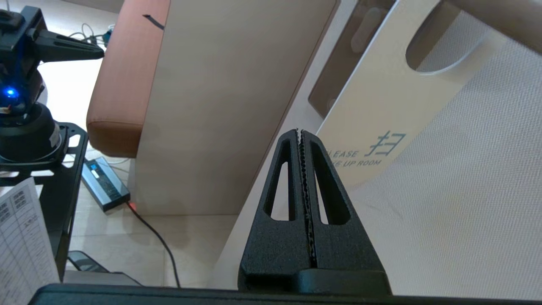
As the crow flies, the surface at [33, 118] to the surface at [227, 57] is forty centimetres.
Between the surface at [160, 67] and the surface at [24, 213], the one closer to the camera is the surface at [24, 213].
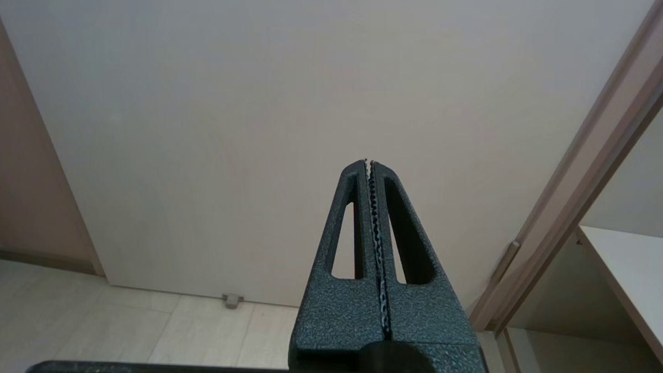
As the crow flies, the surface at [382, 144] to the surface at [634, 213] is fifty-two centimetres.
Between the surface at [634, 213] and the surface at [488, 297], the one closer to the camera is the surface at [634, 213].
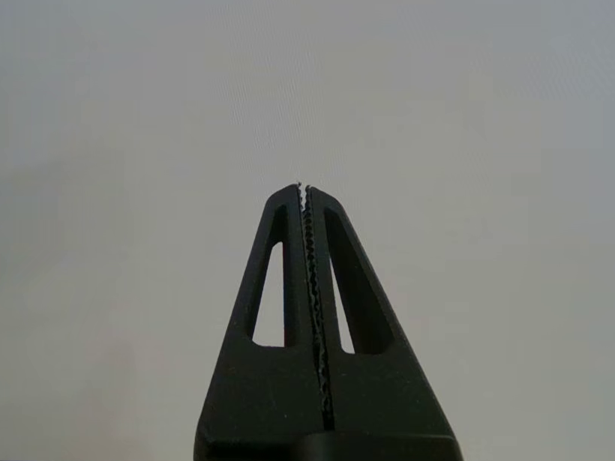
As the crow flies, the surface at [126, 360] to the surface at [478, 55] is thirty-four centimetres.
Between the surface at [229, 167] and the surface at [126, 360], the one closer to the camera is the surface at [229, 167].
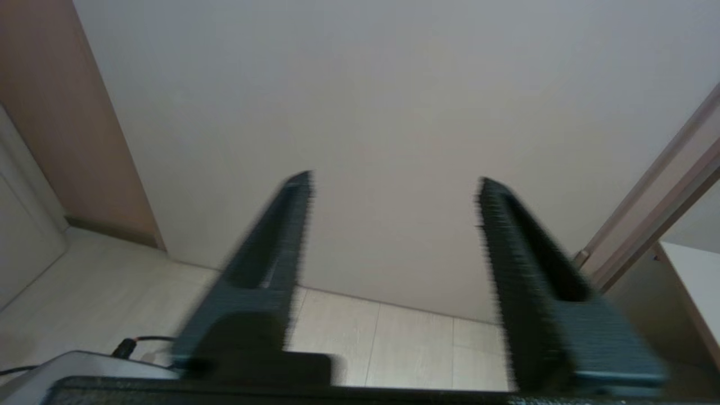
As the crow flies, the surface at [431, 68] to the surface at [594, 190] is thirty-six centimetres.
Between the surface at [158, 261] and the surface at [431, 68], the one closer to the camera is the surface at [431, 68].
